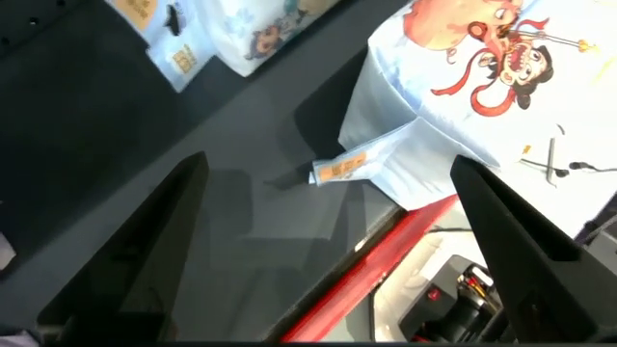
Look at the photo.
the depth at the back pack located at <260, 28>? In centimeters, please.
20 centimeters.

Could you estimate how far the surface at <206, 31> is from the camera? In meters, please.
0.22 meters.

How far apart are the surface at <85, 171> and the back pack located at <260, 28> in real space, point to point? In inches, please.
6 inches.

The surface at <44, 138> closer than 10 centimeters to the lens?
Nope.

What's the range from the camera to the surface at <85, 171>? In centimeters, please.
23 centimeters.

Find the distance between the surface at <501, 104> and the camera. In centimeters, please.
11 centimeters.

